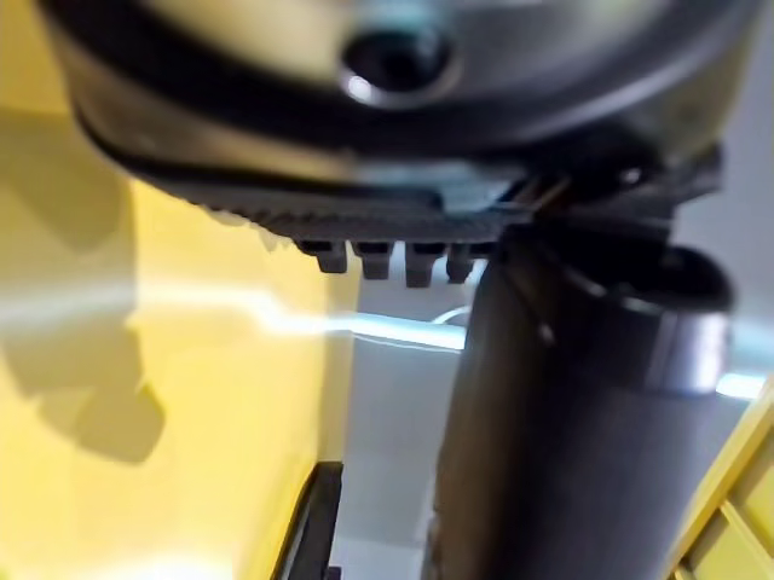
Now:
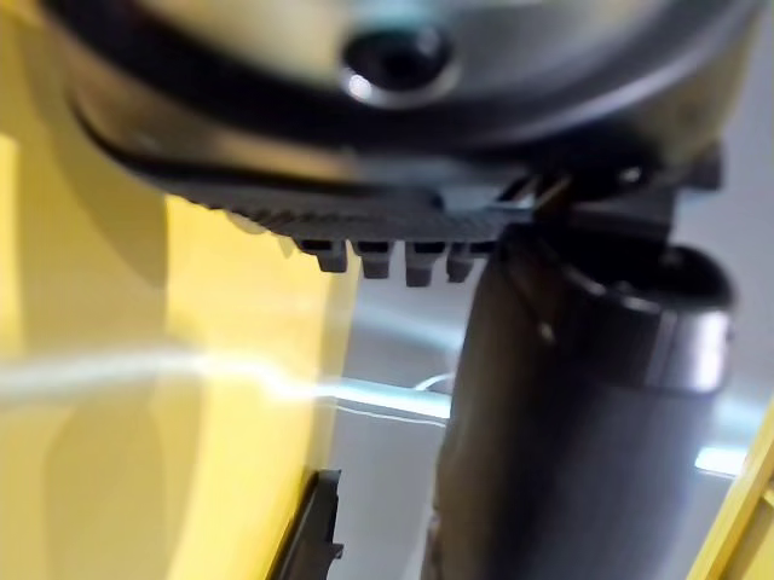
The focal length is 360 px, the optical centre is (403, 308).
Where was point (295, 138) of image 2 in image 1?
on the gripper
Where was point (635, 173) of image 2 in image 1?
on the gripper
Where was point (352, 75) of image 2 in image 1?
moved
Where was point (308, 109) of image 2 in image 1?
on the gripper
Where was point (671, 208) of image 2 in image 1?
on the gripper
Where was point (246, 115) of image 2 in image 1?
on the gripper
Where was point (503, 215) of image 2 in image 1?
on the gripper
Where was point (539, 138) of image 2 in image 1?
on the gripper
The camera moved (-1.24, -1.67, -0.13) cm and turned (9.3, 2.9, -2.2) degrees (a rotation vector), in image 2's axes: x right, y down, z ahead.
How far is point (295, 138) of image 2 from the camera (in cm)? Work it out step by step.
In image 1: it moves with the camera, so can't triangulate
Depth by eye ≈ 4.9 cm
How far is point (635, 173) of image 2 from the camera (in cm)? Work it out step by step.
In image 1: it moves with the camera, so can't triangulate
Depth by eye ≈ 5.1 cm
